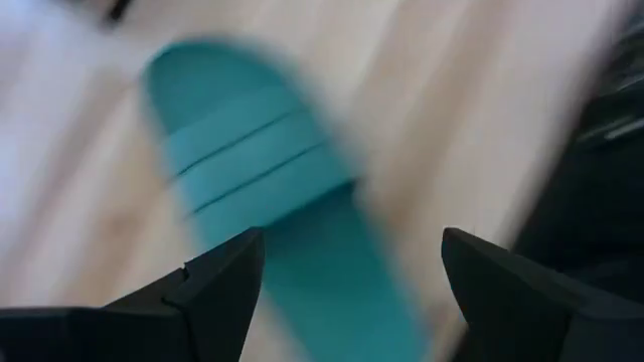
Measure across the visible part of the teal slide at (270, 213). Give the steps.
Actual size ≈ 9.1 cm
Opposite edges: (199, 247), (354, 175)
Apparent size = sqrt((354 - 199)^2 + (247 - 175)^2) = 171 px
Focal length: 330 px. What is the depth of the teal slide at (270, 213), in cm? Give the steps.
Depth = focal length * actual size / apparent size = 330 * 9.1 / 171 = 17.6 cm
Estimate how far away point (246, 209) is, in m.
0.169
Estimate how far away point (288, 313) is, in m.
0.190
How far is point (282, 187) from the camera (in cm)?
17.3
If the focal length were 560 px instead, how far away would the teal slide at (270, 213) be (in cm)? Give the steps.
Depth = focal length * actual size / apparent size = 560 * 9.1 / 171 = 29.8 cm
